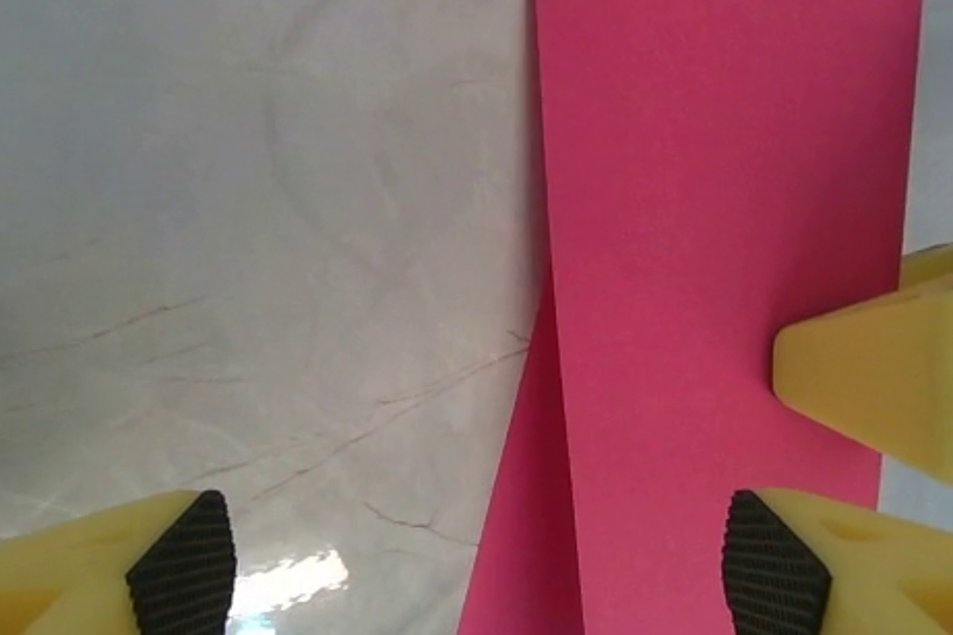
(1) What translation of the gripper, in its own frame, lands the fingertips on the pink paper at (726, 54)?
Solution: Right by 5.2 centimeters, up by 3.1 centimeters and forward by 9.5 centimeters
